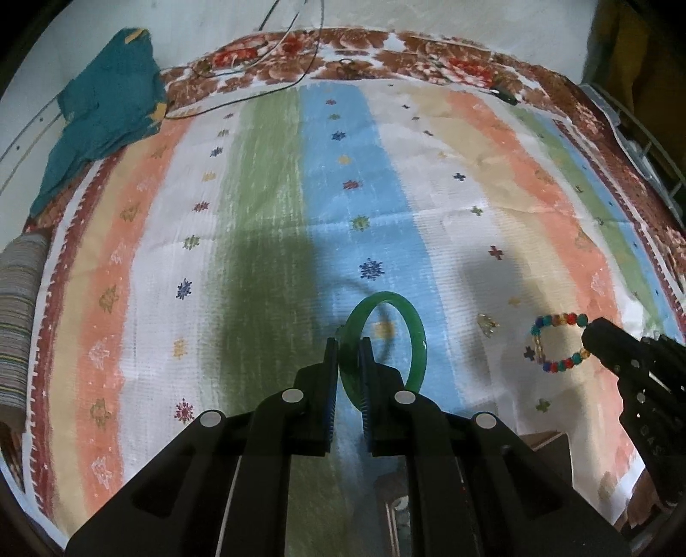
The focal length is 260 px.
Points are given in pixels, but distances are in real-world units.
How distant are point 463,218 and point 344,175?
152mm

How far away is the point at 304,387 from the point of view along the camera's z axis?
8.6cm

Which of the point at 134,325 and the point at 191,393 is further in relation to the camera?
the point at 134,325

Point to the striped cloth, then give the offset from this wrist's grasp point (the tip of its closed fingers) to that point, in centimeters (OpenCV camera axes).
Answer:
(266, 180), offset (-10.1, -16.3, 17.0)

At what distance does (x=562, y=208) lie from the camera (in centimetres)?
30.4

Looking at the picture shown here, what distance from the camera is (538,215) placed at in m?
0.289

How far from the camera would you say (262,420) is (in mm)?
64

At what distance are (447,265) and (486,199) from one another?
5.01 inches

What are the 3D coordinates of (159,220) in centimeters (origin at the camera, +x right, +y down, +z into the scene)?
(-24.2, -8.0, 26.9)

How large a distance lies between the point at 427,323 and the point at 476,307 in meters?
0.054

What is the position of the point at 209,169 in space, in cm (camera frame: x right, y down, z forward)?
(-19.5, -16.0, 31.1)

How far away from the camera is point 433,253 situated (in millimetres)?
256

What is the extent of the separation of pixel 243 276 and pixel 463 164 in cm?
32.4

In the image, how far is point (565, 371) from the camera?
0.196 meters

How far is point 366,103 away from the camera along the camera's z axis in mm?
400

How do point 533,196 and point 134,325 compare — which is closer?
point 134,325

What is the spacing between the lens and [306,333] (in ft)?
0.718
